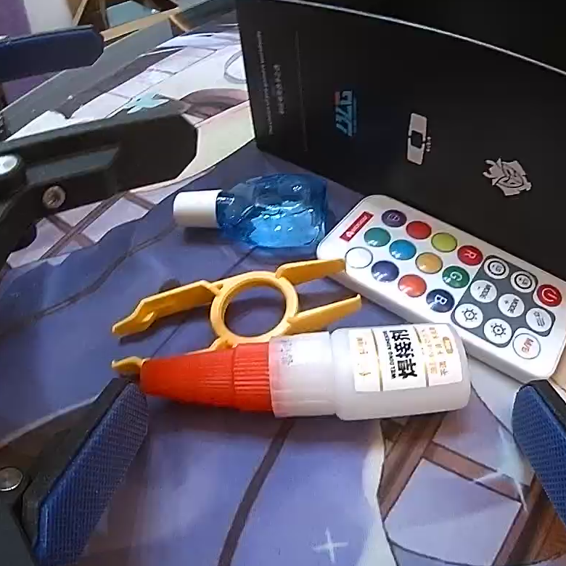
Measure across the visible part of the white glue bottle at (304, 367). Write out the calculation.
Actual size ≈ 2.0 cm
Edge pixels: (302, 334), (307, 415)
Apparent size = √((307 − 302)² + (415 − 334)²) = 81 px
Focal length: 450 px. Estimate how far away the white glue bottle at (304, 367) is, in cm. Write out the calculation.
Distance from the camera = focal length × actual size / apparent size = 450 × 2.0 / 81 = 11.1 cm
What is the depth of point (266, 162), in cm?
19.1
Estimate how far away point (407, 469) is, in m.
0.106
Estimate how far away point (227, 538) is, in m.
0.095
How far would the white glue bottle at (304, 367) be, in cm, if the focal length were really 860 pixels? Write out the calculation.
Distance from the camera = focal length × actual size / apparent size = 860 × 2.0 / 81 = 21.2 cm
